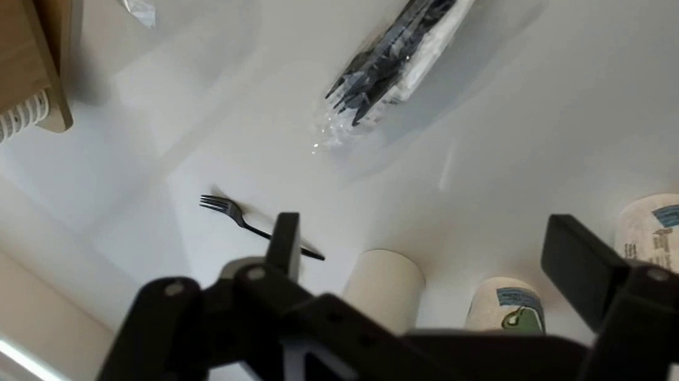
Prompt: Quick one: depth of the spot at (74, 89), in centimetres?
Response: 46.8 centimetres

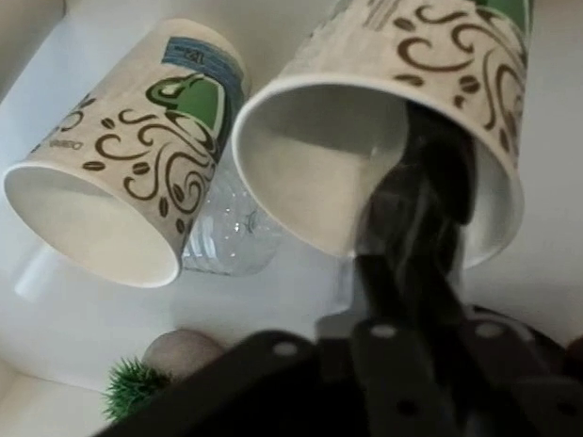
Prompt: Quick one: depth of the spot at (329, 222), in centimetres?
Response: 24.6 centimetres

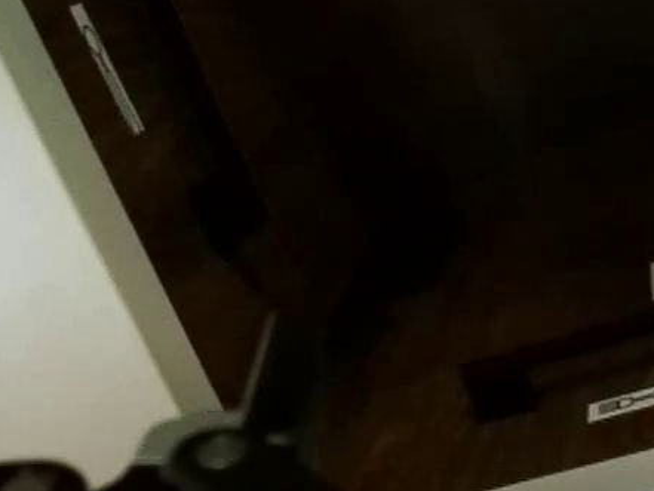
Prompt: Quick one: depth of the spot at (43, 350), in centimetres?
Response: 50.6 centimetres

